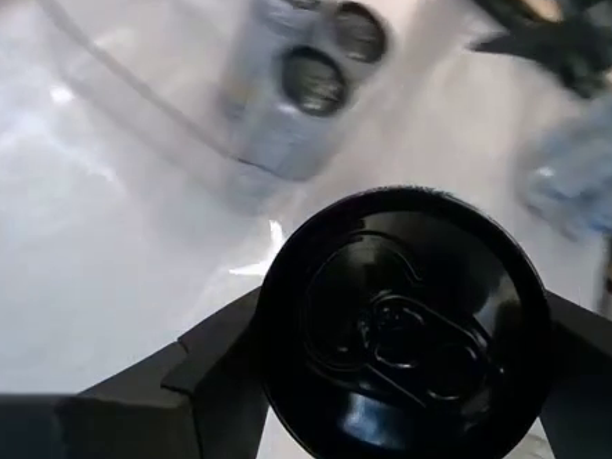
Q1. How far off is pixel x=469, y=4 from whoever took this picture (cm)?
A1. ~65.1 cm

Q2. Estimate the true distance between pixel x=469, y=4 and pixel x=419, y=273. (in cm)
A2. ~70.2 cm

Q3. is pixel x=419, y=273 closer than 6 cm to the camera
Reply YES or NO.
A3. NO

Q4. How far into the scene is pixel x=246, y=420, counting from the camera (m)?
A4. ~0.082 m

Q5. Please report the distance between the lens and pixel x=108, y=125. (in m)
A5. ~0.404 m

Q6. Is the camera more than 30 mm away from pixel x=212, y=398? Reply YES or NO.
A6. YES

